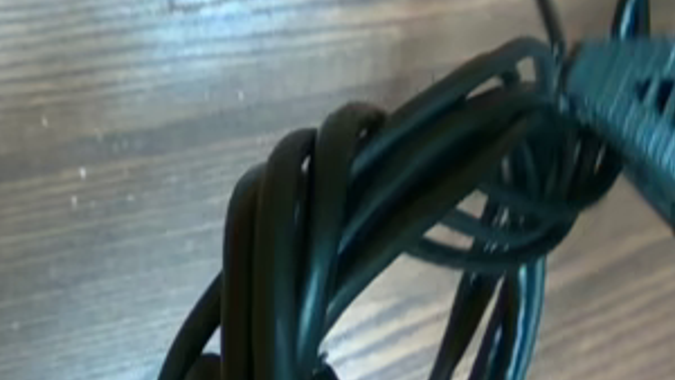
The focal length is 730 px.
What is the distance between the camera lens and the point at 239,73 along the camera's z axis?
27.2cm

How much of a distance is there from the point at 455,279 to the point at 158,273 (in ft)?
0.406

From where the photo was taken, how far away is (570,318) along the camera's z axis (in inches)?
13.32

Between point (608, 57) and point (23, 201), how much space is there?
0.648 feet

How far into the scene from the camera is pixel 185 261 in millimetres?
279

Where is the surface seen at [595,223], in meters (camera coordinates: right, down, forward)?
(0.112, 0.014, 0.333)

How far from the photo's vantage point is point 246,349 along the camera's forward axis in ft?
0.267

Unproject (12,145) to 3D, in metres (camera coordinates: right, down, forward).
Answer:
(-0.116, -0.016, 0.251)

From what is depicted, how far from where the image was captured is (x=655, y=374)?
0.359 meters

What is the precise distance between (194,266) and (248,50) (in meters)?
0.085

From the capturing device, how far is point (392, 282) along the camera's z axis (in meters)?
0.308

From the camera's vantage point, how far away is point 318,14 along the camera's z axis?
0.277 meters

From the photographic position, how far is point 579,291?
13.28 inches

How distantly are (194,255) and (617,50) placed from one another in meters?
0.169

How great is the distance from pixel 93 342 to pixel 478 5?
201mm

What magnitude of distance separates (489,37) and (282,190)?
0.230m

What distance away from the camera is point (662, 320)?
35.5cm

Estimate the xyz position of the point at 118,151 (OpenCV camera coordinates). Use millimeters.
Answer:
(-81, -14, 264)
